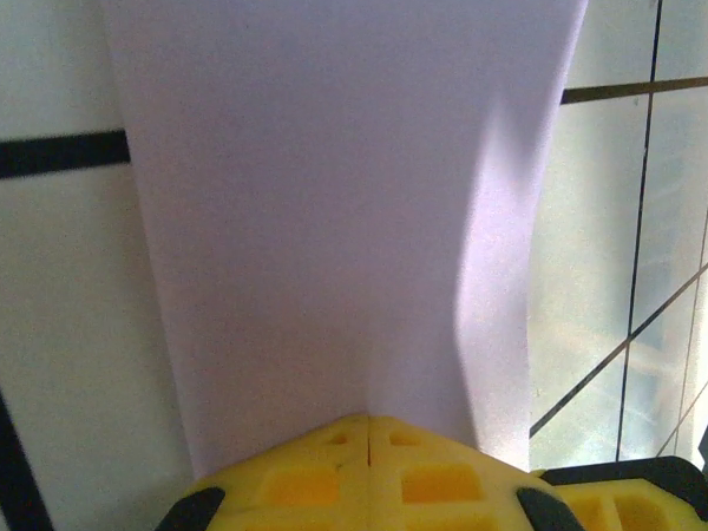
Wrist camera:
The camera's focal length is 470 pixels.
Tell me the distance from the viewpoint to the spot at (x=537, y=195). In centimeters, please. Approximately 12.4 cm
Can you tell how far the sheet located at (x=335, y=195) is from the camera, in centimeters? Approximately 8.1 cm
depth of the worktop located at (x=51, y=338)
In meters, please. Approximately 0.056 m
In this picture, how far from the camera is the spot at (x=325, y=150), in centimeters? Approximately 7.7 cm
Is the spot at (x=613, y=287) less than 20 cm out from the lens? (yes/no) Yes
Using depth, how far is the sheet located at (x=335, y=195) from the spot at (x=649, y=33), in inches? Approximately 5.6 in
